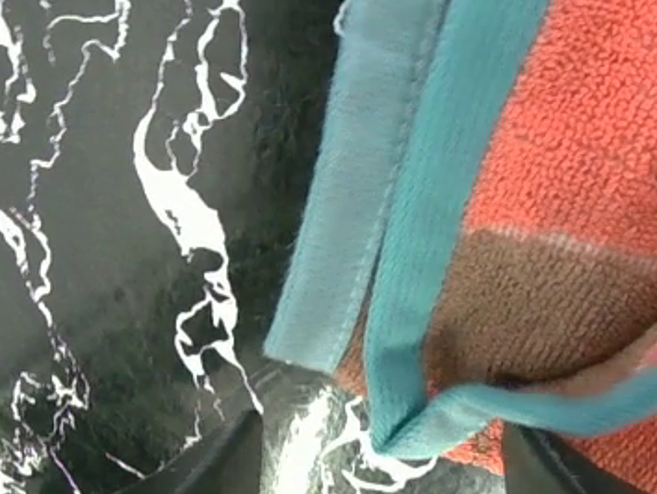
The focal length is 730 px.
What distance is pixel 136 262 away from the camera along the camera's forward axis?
0.187 m

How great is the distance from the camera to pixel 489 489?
17.3 centimetres

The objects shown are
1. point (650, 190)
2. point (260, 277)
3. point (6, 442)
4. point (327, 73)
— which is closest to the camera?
point (650, 190)

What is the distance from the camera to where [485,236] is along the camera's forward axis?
0.126 m

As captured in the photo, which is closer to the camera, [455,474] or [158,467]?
[455,474]

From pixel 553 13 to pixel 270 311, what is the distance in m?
0.095

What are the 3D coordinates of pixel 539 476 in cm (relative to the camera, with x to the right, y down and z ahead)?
(3.4, 3.7, 11.1)

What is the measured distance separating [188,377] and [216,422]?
1.5 centimetres

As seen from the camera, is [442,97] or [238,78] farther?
[238,78]

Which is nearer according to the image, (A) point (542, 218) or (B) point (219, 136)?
(A) point (542, 218)

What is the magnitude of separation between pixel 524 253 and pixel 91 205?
4.34 inches

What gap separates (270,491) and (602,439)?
4.45 inches

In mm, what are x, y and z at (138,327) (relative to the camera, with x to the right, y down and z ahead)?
(-50, 22, 196)

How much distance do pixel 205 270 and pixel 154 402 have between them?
0.050 metres

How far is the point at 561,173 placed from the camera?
4.66 inches

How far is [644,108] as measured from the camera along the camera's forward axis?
112 mm

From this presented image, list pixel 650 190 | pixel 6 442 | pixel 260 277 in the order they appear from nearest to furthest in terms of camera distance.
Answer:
pixel 650 190 → pixel 260 277 → pixel 6 442

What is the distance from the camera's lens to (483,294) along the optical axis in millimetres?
130

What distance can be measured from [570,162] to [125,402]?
0.483 feet

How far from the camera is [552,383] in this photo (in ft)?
0.415

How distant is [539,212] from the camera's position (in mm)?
121

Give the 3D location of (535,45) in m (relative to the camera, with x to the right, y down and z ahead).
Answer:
(0.032, -0.031, 0.114)

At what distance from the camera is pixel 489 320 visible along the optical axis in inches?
5.16
